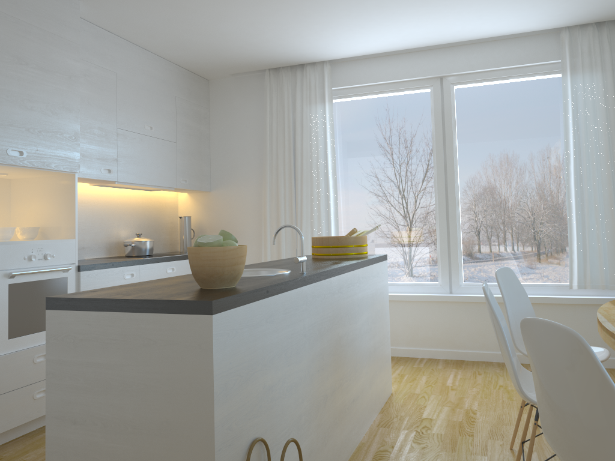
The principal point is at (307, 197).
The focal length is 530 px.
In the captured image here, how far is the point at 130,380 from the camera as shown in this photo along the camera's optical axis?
61.3 inches

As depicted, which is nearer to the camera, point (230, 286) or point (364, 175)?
point (230, 286)

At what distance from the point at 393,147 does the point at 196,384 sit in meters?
3.70

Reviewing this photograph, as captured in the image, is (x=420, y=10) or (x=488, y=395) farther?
(x=420, y=10)

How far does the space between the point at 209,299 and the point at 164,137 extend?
344 cm

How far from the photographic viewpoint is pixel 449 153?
4.67 metres

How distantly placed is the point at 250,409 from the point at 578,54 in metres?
3.93

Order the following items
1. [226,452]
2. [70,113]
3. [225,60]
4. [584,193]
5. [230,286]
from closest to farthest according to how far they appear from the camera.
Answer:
[226,452] → [230,286] → [70,113] → [584,193] → [225,60]

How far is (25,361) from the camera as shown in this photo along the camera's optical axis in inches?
118

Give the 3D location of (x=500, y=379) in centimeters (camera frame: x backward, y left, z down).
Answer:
(-391, -142, 134)

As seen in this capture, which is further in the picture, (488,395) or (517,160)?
(517,160)

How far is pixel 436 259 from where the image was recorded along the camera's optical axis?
15.4ft

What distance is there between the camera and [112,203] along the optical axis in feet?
15.1

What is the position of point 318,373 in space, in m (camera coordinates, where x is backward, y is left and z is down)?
(-2.27, -0.05, 0.75)

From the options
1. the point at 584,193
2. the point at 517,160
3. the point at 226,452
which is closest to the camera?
the point at 226,452

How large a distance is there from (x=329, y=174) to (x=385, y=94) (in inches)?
35.7

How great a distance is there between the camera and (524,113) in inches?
178

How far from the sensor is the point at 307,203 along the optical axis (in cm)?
494

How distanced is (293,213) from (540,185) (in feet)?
7.11

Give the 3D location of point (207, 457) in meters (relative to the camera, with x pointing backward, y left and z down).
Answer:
(-1.46, 0.27, 0.71)

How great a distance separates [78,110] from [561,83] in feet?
12.3

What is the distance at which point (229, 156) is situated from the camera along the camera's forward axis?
5.35 metres

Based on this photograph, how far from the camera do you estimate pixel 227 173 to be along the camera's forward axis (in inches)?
211
